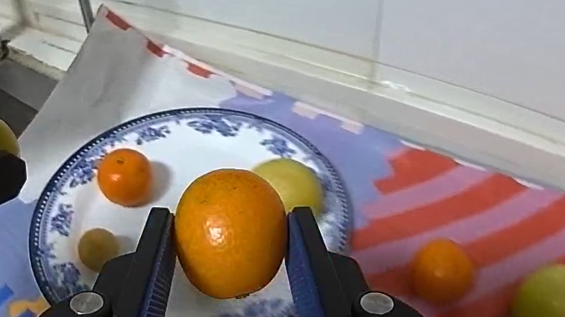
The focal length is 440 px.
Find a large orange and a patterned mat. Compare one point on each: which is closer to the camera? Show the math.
Large orange: pixel (231, 234), depth ≈ 10.5 cm
Patterned mat: pixel (475, 204), depth ≈ 28.3 cm
Compare the depths: 10.5 < 28.3
Answer: large orange
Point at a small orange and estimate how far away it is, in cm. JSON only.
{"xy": [123, 176], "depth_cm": 29.7}
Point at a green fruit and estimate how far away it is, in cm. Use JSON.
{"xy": [548, 304], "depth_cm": 17.8}
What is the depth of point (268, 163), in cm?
27.8
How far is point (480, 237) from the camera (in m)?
0.262
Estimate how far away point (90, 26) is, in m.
0.363
